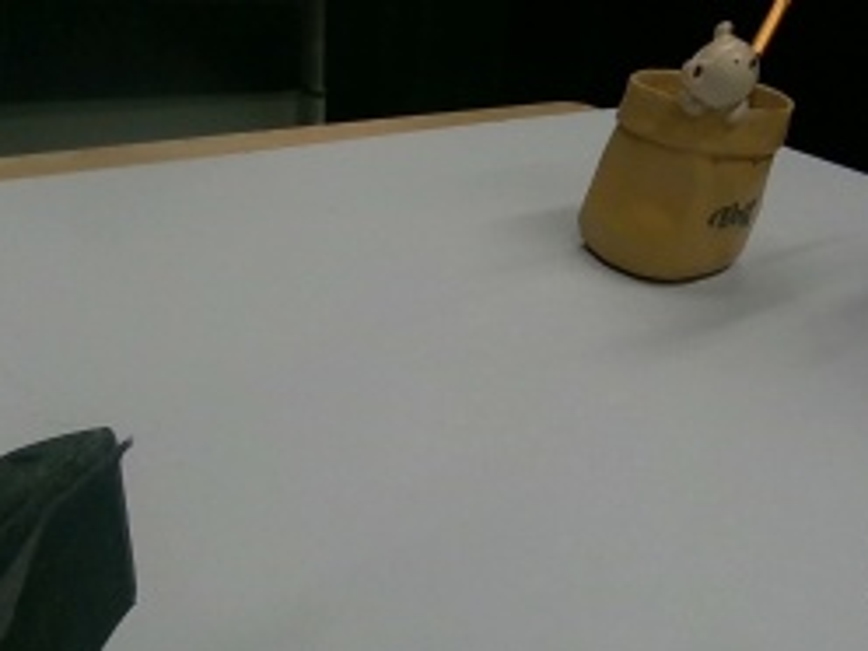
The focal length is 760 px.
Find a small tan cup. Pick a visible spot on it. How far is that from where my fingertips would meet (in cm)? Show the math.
Where the fingertips would meet: pixel (492, 471), depth: about 11.4 cm
Small tan cup: pixel (677, 187), depth: about 32.6 cm
Ahead = object depth - fingertip depth = 32.6 - 11.4 = 21.2 cm
Right of the fingertips: about 9.8 cm
Down from the fingertips: about -10.8 cm
Distance = sqrt(ahead^2 + right^2 + down^2) = sqrt(21.2^2 + 9.8^2 + (-10.8)^2) = 25.7 cm
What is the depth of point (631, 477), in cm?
23.5
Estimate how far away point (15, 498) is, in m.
0.068
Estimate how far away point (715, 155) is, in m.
0.317
